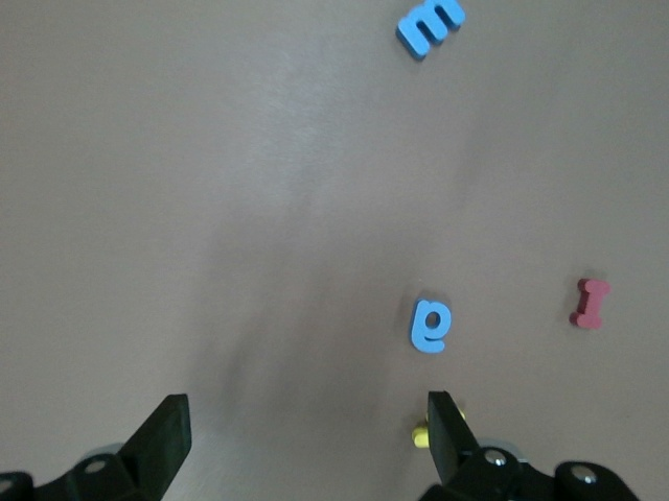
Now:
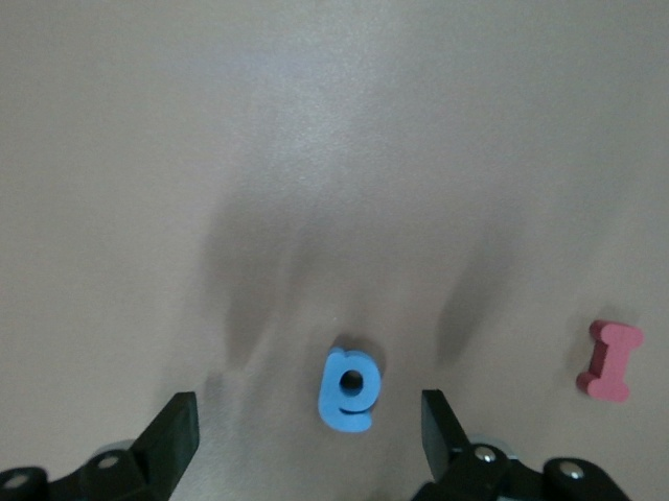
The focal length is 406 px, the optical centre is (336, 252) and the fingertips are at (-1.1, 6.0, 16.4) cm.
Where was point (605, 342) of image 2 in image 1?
[588, 291]
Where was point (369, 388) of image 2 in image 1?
[444, 323]
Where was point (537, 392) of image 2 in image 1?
[545, 325]
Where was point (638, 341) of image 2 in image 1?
[607, 290]
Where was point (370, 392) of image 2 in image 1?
[445, 325]
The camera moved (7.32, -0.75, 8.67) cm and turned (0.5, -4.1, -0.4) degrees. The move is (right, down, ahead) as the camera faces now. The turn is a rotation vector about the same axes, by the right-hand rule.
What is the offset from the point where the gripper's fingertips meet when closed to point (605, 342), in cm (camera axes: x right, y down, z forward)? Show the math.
Match in image 1: (588, 291)
Lens distortion: small
Corrected for the turn = (588, 291) rotated by (-0.5, 4.1, 0.4) degrees = (630, 299)
Shift in y = 299 - 342 = -43 px
Pixels from centre = 299 - 252 = 47 px
Depth = (focal length * move down - pixels from centre * move ahead) / shift = (406 * (-0.75) - 47 * 8.67) / (-43) = (-304.5 - 407.49) / (-43) = -711.99 / (-43) = 16.6 cm
Right of the camera: about 11.2 cm
Down from the camera: about 3.7 cm
From the fingertips = (right, down, depth) - fingertips = (11.2, 3.7, 16.6) - (-1.1, 6.0, 16.4) = (12.3, -2.3, 0.2) cm
Would closing now pinch that exact spot? no
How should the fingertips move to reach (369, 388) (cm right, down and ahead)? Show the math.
Match in image 1: (444, 323)
Lens distortion: small
Corrected for the turn = (444, 323) rotated by (-0.5, 4.1, 0.4) degrees = (475, 329)
Shift in x = 475 - 369 = 106 px
Pixels from centre = 475 - 336 = 139 px
Depth = (focal length * move right - pixels from centre * move ahead) / shift = (406 * 7.32 - 139 * 8.67) / 106 = (2971.92 - 1205.13) / 106 = 1766.79 / 106 = 16.7 cm
Right of the camera = (x - centre x) * depth / focal length = (369 - 336) * 16.7 / 406 = 1.4 cm
Down from the camera = (y - centre y) * depth / focal length = (388 - 252) * 16.7 / 406 = 5.6 cm
From the fingertips = (right, down, depth) - fingertips = (1.4, 5.6, 16.7) - (-1.1, 6.0, 16.4) = (2.5, -0.4, 0.3) cm
Would closing now pinch that exact spot? maybe
